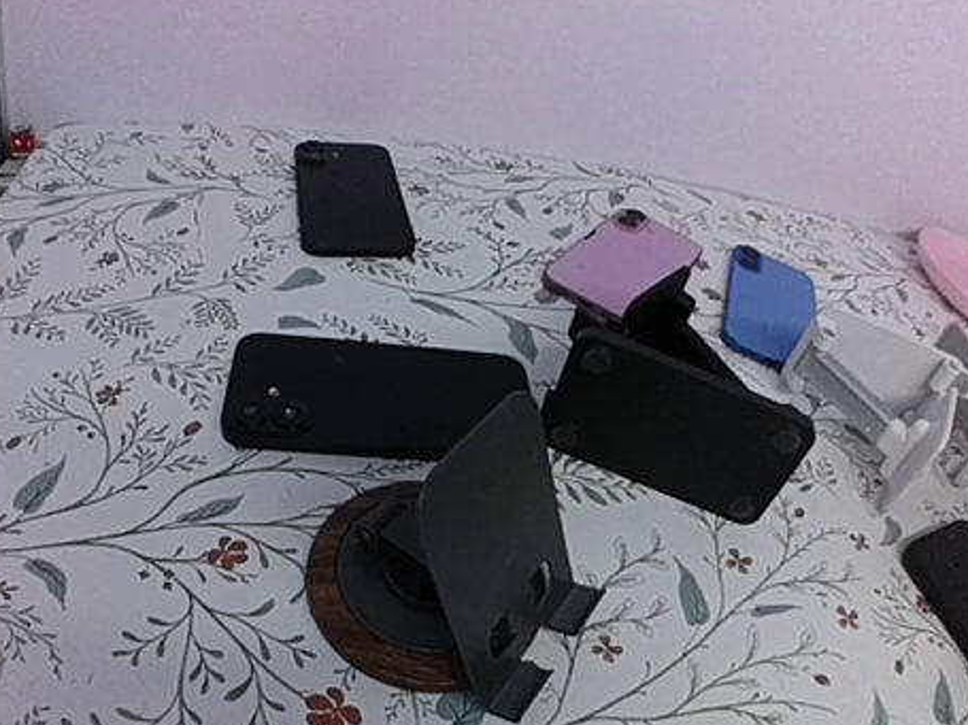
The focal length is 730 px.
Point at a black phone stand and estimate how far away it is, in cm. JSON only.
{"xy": [437, 577], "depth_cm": 20.7}
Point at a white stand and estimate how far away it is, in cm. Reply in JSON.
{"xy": [896, 385], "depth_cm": 41.7}
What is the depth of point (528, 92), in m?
0.545
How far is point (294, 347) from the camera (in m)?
0.338
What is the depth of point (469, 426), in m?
0.335
